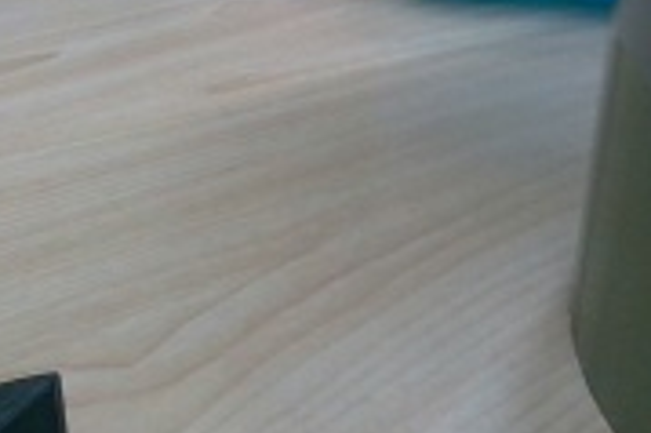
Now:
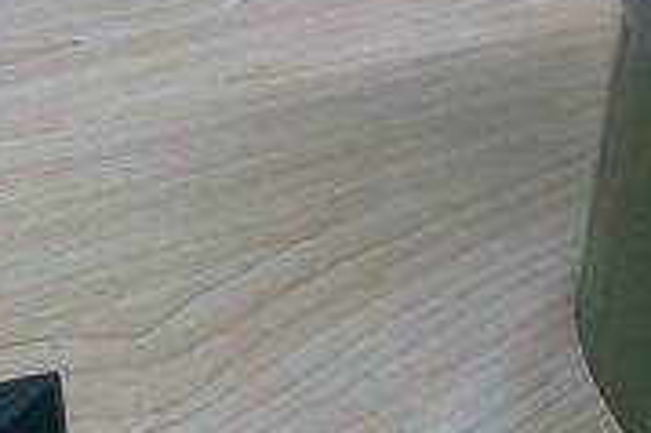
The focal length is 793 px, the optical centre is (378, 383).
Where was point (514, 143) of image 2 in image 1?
[502, 150]
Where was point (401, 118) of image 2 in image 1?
[387, 126]
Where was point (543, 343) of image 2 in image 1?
[540, 360]
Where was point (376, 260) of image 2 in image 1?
[368, 277]
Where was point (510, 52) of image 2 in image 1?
[495, 54]
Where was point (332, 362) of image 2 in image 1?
[328, 386]
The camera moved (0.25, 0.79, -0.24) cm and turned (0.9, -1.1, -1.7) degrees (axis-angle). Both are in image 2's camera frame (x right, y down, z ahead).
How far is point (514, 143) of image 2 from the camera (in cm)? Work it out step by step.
Match in image 1: (502, 150)
Lens distortion: small
With the camera's turn undone = (502, 150) rotated by (-0.9, 1.1, 1.7) degrees = (524, 167)
Parallax in y = 167 - 143 = 24 px
Pixels from centre = 167 - 383 = -216 px
Depth = (focal length × move down - pixels from centre × move ahead) / parallax = (793 × 0.79 - (-216) × (-0.24)) / 24 = (626.47 - 51.84) / 24 = 574.63 / 24 = 23.9 cm
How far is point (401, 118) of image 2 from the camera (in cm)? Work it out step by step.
Match in image 1: (387, 126)
Lens distortion: small
With the camera's turn undone = (387, 126) rotated by (-0.9, 1.1, 1.7) degrees = (410, 140)
Parallax in y = 140 - 118 = 22 px
Pixels from centre = 140 - 383 = -243 px
Depth = (focal length × move down - pixels from centre × move ahead) / parallax = (793 × 0.79 - (-243) × (-0.24)) / 22 = (626.47 - 58.32) / 22 = 568.15 / 22 = 25.8 cm
